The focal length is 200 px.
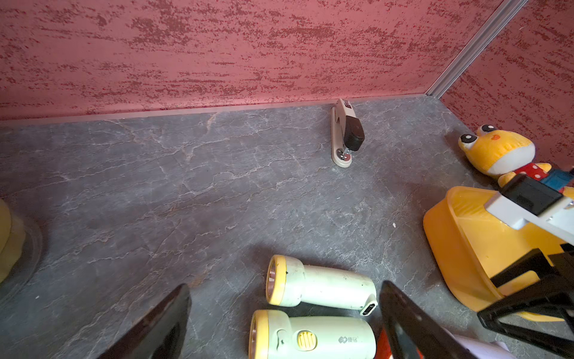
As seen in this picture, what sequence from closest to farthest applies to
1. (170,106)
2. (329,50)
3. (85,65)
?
(85,65) → (170,106) → (329,50)

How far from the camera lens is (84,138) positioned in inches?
10.77

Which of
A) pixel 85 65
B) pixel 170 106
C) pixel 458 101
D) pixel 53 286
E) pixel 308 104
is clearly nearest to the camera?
pixel 53 286

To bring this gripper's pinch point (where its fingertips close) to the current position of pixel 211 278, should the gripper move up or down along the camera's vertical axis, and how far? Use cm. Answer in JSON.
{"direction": "down", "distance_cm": 5.3}

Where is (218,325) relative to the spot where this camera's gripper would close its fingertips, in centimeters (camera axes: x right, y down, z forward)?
(-6.7, 8.7, 10.6)

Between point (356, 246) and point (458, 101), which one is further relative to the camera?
point (458, 101)

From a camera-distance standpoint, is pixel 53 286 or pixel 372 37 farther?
pixel 372 37

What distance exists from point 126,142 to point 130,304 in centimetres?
20.0

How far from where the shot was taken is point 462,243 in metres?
0.262

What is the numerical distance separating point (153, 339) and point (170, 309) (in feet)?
0.034

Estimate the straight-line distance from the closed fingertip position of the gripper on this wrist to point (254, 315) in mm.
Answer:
125

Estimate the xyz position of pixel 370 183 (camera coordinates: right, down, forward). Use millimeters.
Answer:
(152, 10, 359)

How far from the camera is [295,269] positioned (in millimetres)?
205

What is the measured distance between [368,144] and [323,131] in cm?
10.2

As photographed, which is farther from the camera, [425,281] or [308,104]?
[308,104]

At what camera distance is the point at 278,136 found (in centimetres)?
36.7

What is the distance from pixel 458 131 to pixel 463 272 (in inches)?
17.16

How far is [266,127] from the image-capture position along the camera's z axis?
37.1 centimetres

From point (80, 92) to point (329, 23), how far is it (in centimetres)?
40.2

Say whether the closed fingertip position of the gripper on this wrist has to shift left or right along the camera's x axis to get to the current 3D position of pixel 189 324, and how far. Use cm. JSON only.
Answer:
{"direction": "left", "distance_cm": 9.3}

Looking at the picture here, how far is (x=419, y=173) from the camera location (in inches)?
16.11

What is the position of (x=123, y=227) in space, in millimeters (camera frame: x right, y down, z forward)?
(-182, 52, 228)

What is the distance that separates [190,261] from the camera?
226 millimetres

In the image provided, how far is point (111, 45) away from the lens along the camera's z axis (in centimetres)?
26.1

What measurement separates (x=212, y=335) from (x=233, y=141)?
0.803ft

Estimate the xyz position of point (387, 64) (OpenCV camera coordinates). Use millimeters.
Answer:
(252, -259, 491)

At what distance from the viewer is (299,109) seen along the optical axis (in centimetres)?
42.4
